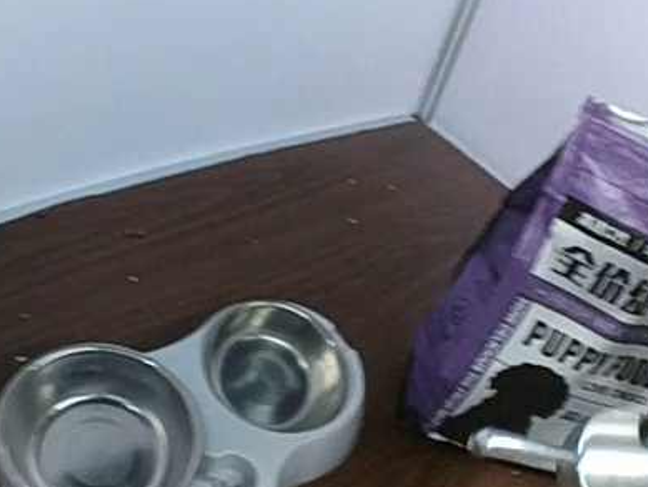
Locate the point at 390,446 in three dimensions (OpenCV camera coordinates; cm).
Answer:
(5.9, 17.3, 45.8)

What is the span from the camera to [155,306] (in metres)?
0.501

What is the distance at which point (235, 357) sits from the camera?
0.453 metres

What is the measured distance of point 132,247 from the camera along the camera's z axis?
1.798 ft

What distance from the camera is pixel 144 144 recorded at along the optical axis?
24.97 inches

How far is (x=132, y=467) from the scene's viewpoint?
0.354 m

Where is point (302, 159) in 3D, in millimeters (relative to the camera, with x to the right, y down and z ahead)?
(-29, -115, 759)

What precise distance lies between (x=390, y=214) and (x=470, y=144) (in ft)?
1.109

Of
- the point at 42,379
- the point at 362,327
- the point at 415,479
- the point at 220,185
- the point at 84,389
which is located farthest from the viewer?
the point at 220,185

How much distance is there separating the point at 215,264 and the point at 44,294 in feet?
0.575

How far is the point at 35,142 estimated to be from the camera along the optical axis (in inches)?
20.80

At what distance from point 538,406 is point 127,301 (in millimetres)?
367

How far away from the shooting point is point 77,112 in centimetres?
54.5

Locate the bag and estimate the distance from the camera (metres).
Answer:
(605,309), 0.345 metres

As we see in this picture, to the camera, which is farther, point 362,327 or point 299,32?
point 299,32

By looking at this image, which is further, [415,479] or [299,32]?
[299,32]

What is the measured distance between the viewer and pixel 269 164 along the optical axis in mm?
728

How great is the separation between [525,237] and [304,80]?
486 mm
